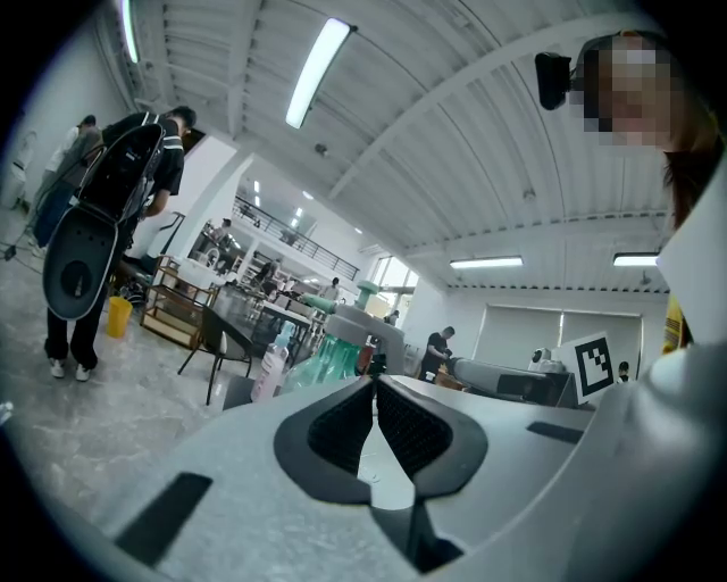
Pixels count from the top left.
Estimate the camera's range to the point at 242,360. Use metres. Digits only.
1.213

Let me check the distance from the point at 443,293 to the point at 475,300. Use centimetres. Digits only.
92.1

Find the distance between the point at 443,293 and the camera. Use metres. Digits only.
4.565

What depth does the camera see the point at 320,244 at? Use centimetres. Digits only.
466.0

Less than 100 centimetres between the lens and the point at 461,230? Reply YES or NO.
NO

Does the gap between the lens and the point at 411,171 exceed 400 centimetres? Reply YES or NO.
NO

